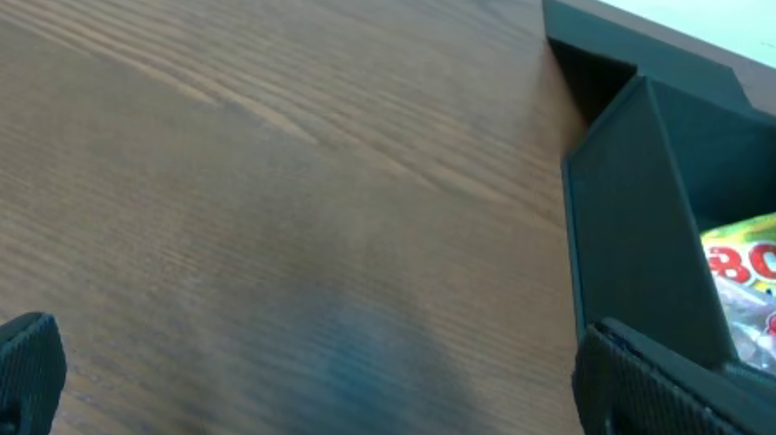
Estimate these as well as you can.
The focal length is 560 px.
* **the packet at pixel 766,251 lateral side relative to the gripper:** Right.
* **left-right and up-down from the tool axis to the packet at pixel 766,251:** 25.7cm right; 11.9cm down.
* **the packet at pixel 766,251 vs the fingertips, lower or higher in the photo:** Higher.
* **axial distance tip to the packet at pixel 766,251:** 18.9cm.
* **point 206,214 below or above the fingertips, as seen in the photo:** Above.
